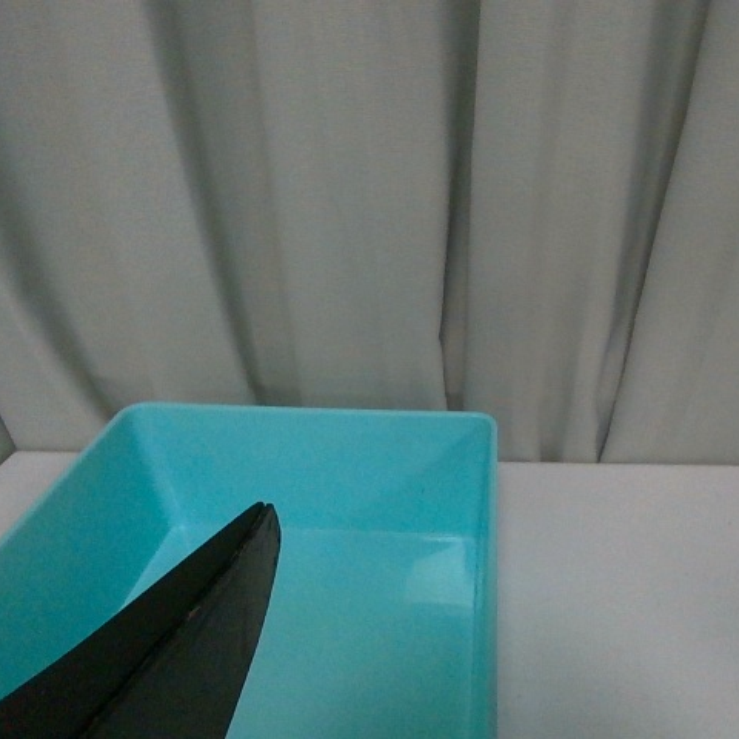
would 20 cm of forward travel leave the gripper short of the teal bin at [377, 642]
A: No B: Yes
A

Is the teal bin at [377, 642] to the gripper's left or to its right?
A: left B: right
A

In the picture from the camera on the wrist, what's the up/down difference between the teal bin at [377, 642] and the gripper's direction line?
A: down: 25 cm B: up: 25 cm
A

